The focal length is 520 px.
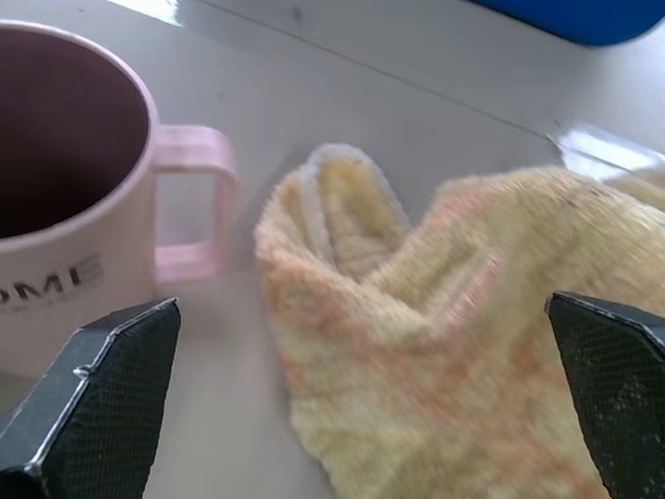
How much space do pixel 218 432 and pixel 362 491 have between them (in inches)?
2.19

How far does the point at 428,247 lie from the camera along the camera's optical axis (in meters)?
0.192

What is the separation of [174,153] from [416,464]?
0.428ft

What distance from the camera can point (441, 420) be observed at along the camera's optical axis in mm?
181

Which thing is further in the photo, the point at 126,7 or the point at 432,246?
the point at 126,7

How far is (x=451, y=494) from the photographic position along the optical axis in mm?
178

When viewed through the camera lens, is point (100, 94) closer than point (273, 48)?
Yes

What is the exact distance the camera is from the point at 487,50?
364 mm

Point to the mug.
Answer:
(23,190)

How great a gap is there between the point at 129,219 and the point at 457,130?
22.6 cm

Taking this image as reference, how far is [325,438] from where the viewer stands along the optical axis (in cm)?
18.6

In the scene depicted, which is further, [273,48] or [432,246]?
[273,48]

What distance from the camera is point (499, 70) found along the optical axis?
0.357 meters

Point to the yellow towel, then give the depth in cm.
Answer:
(465, 361), 18.0 cm

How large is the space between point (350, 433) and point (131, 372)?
0.123 m

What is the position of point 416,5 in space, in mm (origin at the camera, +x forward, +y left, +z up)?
(371, -59, 173)

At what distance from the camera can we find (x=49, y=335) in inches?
6.12

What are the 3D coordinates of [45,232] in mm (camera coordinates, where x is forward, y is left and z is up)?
(120, 68, 4)

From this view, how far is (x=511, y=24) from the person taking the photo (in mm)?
387
